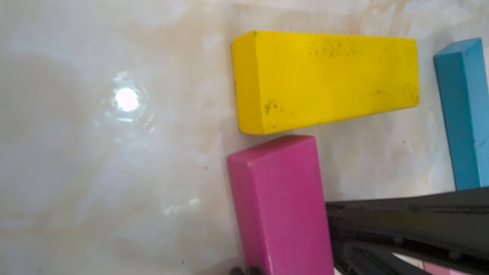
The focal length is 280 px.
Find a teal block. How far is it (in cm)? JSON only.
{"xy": [459, 64], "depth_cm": 15.7}
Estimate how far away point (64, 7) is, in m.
0.070
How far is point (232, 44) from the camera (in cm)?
9.3
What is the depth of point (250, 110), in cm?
8.9
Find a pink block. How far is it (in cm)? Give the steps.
Pixel: (276, 176)
Edges: (243, 246), (328, 231)
Size in pixels = sqrt((328 - 243)^2 + (246 - 231)^2) = 86 px
Actual size: about 2.9 cm
Distance from the camera = focal length * actual size / size in pixels = 280 * 2.9 / 86 = 9.4 cm
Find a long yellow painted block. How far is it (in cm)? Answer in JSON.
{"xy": [309, 80], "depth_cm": 9.3}
